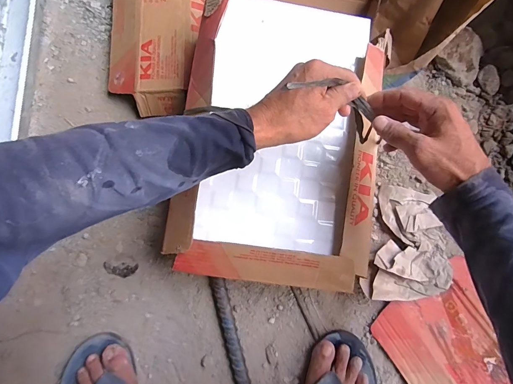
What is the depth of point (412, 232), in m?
0.489
